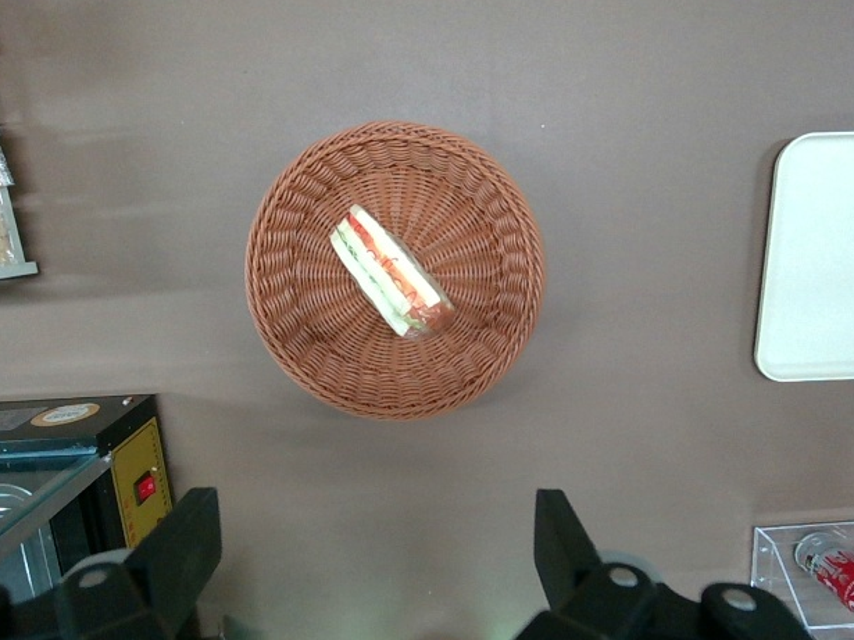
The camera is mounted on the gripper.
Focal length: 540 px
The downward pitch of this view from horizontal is 78 degrees.
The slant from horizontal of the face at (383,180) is 1 degree.
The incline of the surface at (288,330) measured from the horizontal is 60 degrees.
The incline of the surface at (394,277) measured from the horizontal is 42 degrees.
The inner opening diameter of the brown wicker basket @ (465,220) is 27.2 centimeters.
